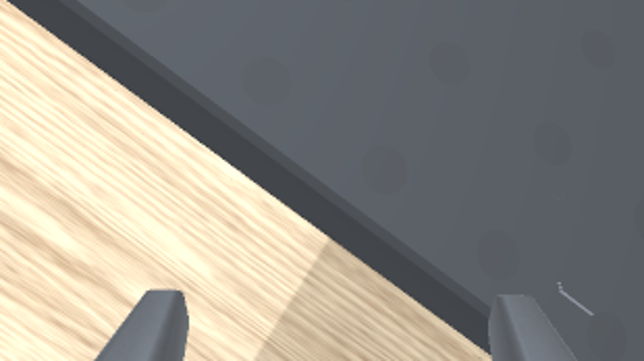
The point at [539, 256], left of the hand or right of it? right
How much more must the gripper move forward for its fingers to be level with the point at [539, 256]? 54 mm
